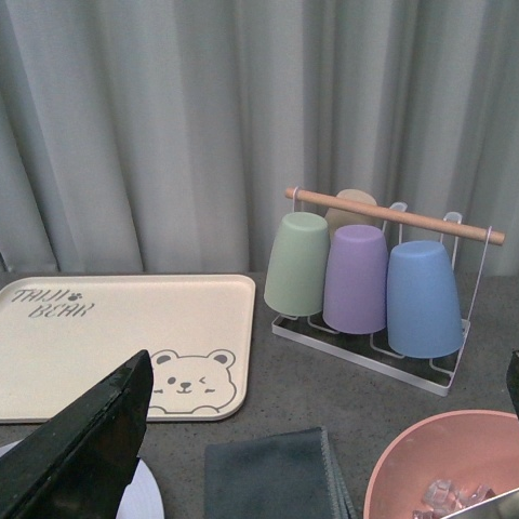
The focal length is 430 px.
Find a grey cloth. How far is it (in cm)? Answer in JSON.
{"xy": [282, 476], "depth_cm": 37.9}
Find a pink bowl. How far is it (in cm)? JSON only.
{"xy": [467, 448], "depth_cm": 33.9}
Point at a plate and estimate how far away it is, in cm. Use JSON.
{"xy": [141, 503], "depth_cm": 34.5}
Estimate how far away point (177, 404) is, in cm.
46.1
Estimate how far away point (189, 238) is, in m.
0.673
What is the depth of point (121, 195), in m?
0.643
